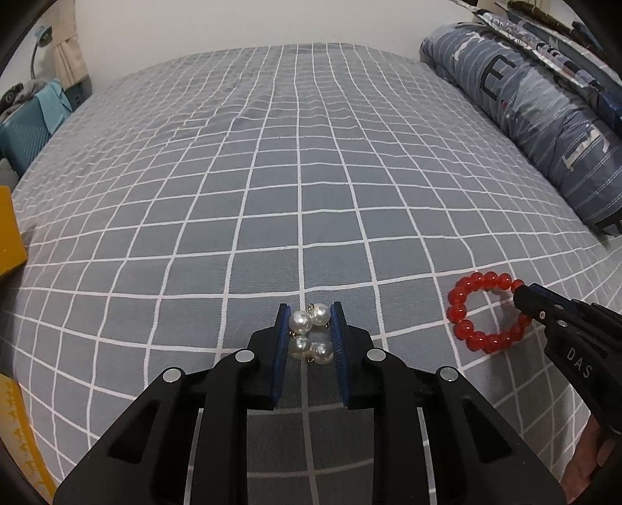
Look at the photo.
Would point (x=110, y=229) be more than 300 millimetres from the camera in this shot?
no
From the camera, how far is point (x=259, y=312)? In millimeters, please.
143 millimetres
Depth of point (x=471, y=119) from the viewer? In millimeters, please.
440 millimetres
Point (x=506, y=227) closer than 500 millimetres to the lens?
yes
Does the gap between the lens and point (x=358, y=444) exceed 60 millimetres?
yes
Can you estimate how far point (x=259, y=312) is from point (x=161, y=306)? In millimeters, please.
71 millimetres
